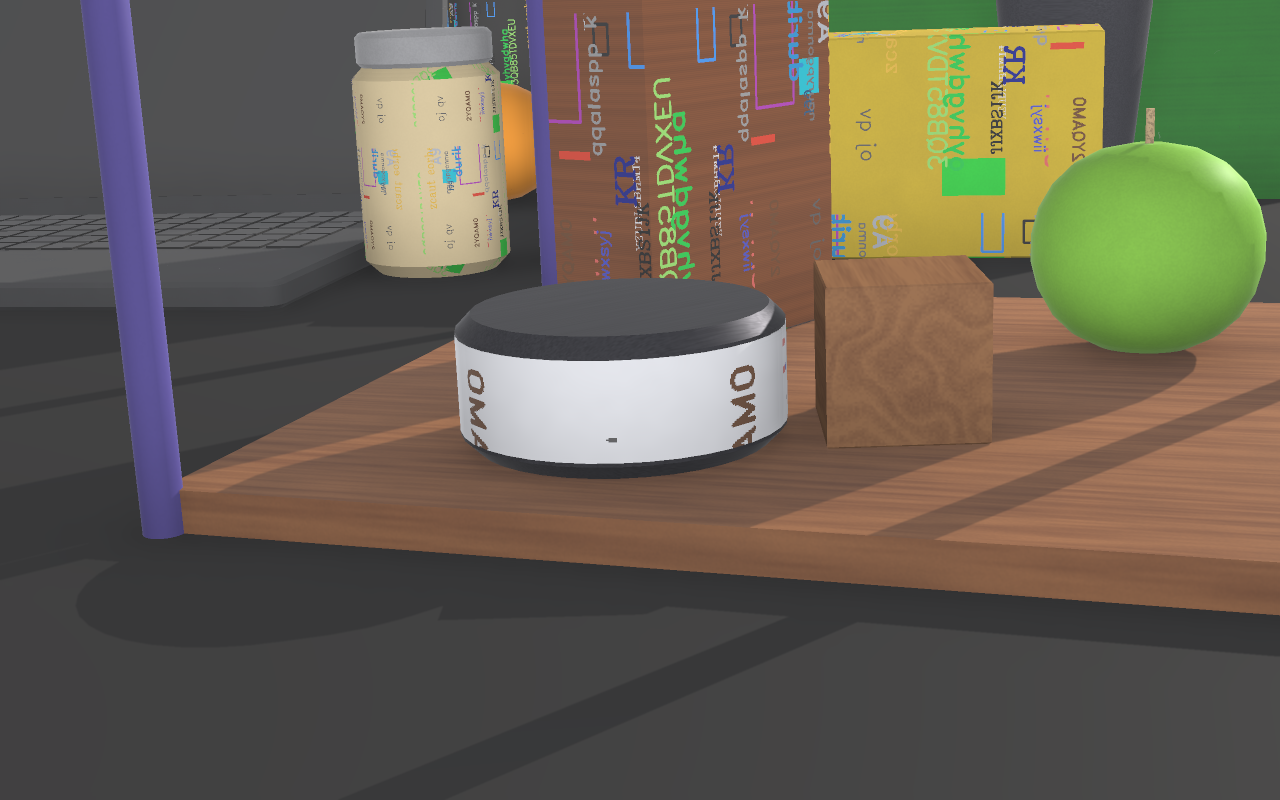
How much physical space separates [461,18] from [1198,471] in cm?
73.7

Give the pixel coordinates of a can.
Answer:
(622, 377)

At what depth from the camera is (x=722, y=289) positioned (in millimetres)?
458

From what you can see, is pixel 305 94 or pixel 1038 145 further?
pixel 305 94

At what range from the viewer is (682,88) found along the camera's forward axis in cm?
51.6

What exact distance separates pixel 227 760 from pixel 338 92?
0.657 m

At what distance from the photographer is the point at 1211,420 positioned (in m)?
0.443

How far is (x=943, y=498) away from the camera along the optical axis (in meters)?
0.389

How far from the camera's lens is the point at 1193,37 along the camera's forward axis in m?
0.883

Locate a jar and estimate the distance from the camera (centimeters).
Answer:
(430, 151), 74.6 centimeters

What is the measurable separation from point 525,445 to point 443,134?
0.358 meters

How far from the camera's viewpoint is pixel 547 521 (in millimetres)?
390

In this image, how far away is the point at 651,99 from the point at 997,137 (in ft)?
0.924

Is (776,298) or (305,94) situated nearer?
(776,298)

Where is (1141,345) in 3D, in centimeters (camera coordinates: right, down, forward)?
(14.6, -1.6, 50.3)

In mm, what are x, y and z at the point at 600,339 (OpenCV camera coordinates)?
(-9, -14, 406)

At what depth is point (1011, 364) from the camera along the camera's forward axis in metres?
0.512

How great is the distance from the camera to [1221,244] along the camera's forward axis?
1.593ft

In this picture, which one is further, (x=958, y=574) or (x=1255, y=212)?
(x=1255, y=212)
